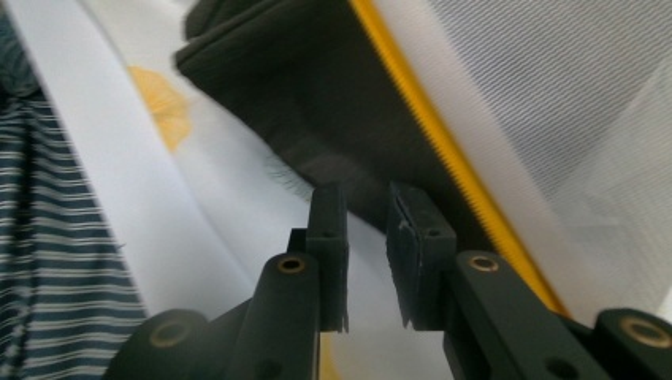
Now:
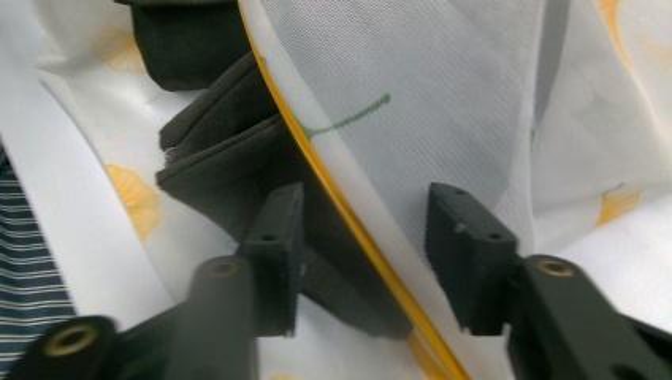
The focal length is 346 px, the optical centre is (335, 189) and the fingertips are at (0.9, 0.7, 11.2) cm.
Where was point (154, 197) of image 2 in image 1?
[182, 104]
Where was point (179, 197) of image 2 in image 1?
[203, 86]
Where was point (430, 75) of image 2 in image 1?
out of view
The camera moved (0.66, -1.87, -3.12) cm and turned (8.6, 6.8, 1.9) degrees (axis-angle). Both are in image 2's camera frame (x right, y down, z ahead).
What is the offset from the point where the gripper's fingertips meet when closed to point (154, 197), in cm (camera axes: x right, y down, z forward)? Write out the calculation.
Match in image 1: (182, 104)
Lens distortion: small
With the camera's turn undone = (182, 104) rotated by (-8.6, -6.8, -1.9) degrees = (132, 160)
Disparity in y = 160 - 197 = -37 px
Pixels from centre = 160 - 189 = -29 px
Depth = (focal length × move down - pixels from centre × move ahead) / disparity = (346 × (-1.87) - (-29) × (-3.12)) / (-37) = (-647.02 - 90.48) / (-37) = -737.5 / (-37) = 19.9 cm
Right of the camera = (x - centre x) × depth / focal length = (154 - 335) × 19.9 / 346 = -10.4 cm
Down from the camera = (y - centre y) × depth / focal length = (197 - 189) × 19.9 / 346 = 0.5 cm
Offset = (right, down, depth) - fingertips = (-10.4, 0.5, 19.9) - (0.9, 0.7, 11.2) = (-11.3, -0.2, 8.7) cm
Between the fingers? no
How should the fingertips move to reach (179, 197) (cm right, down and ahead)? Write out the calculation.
Match in image 1: (203, 86)
Lens distortion: small
With the camera's turn undone = (203, 86) rotated by (-8.6, -6.8, -1.9) degrees = (156, 142)
Disparity in y = 142 - 197 = -55 px
Pixels from centre = 142 - 189 = -47 px
Depth = (focal length × move down - pixels from centre × move ahead) / disparity = (346 × (-1.87) - (-47) × (-3.12)) / (-55) = (-647.02 - 146.64) / (-55) = -793.66 / (-55) = 14.4 cm
Right of the camera = (x - centre x) × depth / focal length = (179 - 335) × 14.4 / 346 = -6.5 cm
Down from the camera = (y - centre y) × depth / focal length = (197 - 189) × 14.4 / 346 = 0.3 cm
Offset = (right, down, depth) - fingertips = (-6.5, 0.3, 14.4) - (0.9, 0.7, 11.2) = (-7.4, -0.4, 3.2) cm
Between the fingers? no
